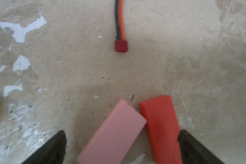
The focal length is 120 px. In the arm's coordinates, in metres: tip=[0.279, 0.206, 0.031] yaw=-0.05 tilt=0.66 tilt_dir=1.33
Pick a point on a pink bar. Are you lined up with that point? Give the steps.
Pink bar: at (112, 138)
Spot straight below the gripper: (119, 134)
Offset right in the image ≈ -0.006 m
Offset up in the image ≈ -0.002 m
Image right, in the arm's axes = (cos(yaw), sin(yaw)) = (cos(-0.05), sin(-0.05)) = (0.999, -0.050)
Image up, in the arm's axes = (-sin(yaw), cos(yaw)) = (0.050, 0.999)
Move = offset right × image right + offset up × image up = -0.006 × (0.999, -0.050) + (-0.002) × (0.050, 0.999) = (-0.006, -0.002) m
New position = tip + move = (0.279, 0.206) + (-0.006, -0.002) = (0.273, 0.204) m
Length of the move = √((-0.006)² + (-0.002)²) = 0.006 m
Lined up (within 0.02 m)? 0.006 < 0.02, so yes
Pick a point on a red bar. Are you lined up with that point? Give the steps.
Red bar: at (161, 133)
Spot straight below the gripper: (119, 134)
Offset right in the image ≈ 0.039 m
Offset up in the image ≈ -0.001 m
Image right, in the arm's axes = (cos(yaw), sin(yaw)) = (cos(-0.05), sin(-0.05)) = (0.999, -0.050)
Image up, in the arm's axes = (-sin(yaw), cos(yaw)) = (0.050, 0.999)
Move = offset right × image right + offset up × image up = 0.039 × (0.999, -0.050) + (-0.001) × (0.050, 0.999) = (0.039, -0.003) m
New position = tip + move = (0.279, 0.206) + (0.039, -0.003) = (0.318, 0.203) m
Length of the move = √(0.039² + (-0.003)²) = 0.039 m
Lined up (within 0.02 m)? 0.039 ≥ 0.02, so no
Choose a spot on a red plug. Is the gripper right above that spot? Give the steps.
Red plug: at (121, 46)
Spot straight below the gripper: (119, 134)
Offset right in the image ≈ 0.002 m
Offset up in the image ≈ 0.078 m
Image right, in the arm's axes = (cos(yaw), sin(yaw)) = (cos(-0.05), sin(-0.05)) = (0.999, -0.050)
Image up, in the arm's axes = (-sin(yaw), cos(yaw)) = (0.050, 0.999)
Move = offset right × image right + offset up × image up = 0.002 × (0.999, -0.050) + 0.078 × (0.050, 0.999) = (0.006, 0.078) m
New position = tip + move = (0.279, 0.206) + (0.006, 0.078) = (0.285, 0.284) m
Length of the move = √(0.006² + 0.078²) = 0.078 m
Lined up (within 0.02 m)? 0.078 ≥ 0.02, so no
